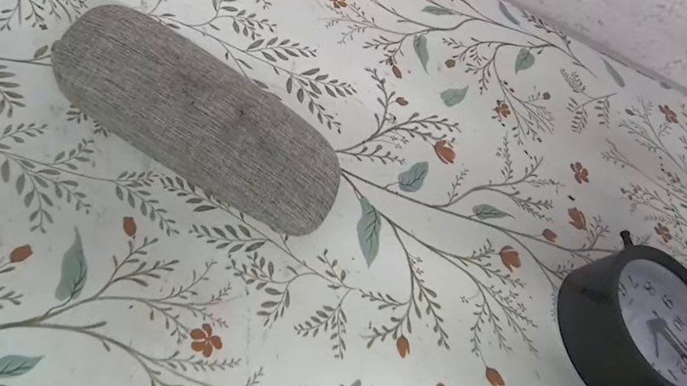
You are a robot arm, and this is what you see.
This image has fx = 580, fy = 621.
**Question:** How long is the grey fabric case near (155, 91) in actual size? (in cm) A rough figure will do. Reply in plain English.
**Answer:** About 15 cm.

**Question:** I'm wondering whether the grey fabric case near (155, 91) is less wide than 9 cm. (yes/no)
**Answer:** yes

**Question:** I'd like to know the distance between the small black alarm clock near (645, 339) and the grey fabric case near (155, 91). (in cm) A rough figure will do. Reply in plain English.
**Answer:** Roughly 29 cm.

